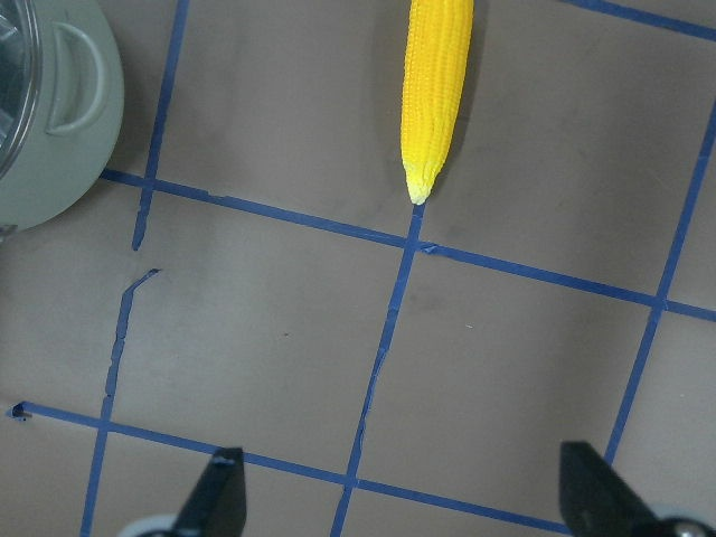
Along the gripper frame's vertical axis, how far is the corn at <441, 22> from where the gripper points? 0.22 metres up
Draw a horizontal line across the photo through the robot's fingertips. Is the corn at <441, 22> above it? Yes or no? Yes
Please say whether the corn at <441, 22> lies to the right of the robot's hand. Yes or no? Yes
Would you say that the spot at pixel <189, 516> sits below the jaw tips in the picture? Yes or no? Yes
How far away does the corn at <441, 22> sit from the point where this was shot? ~0.41 metres
